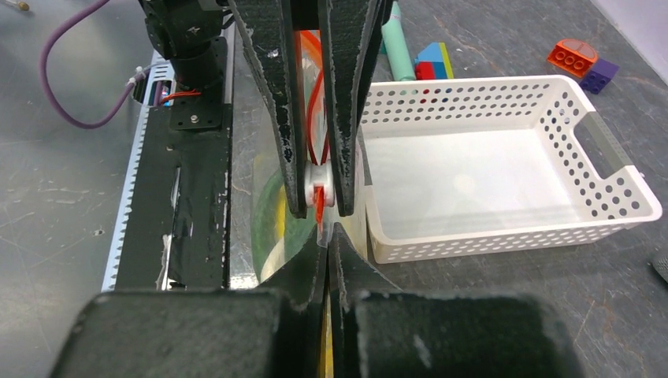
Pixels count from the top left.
Prompt: Give me the direct distance from the spot near <319, 194> to the point at <150, 115>. I need it in inches.
Response: 18.2 inches

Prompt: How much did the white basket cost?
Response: I can't tell what it cost from the photo.

Prompt: Which is farther from the spot the photo was taken from, the point at <324, 164> or the point at <421, 68>?
Response: the point at <421, 68>

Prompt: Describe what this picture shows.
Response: A dark gripper reaches up from the bottom edge toward a black two-armed mechanism with red cords, with a white basket full of small holes, some colorful blocks and a black rail on a scuffed grey surface around them.

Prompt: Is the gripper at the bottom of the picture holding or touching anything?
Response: Its dark fingertips are close together at a thin red and pale piece hanging between the black arms above, and they seem to be touching or gripping it.

